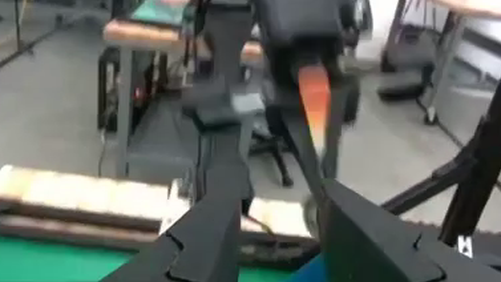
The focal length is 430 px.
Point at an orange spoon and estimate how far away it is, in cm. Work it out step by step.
Position in the image: (315, 108)
Endpoints: (313, 66), (320, 152)
Span in pixels = √((320 − 313)² + (152 − 66)²) = 86 px
Physical span ≈ 6.2 cm
Depth = focal length × physical span / span in pixels = 430 × 6.2 / 86 = 31.0 cm
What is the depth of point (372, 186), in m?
2.57
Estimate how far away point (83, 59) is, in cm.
363.8
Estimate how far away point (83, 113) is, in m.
2.79
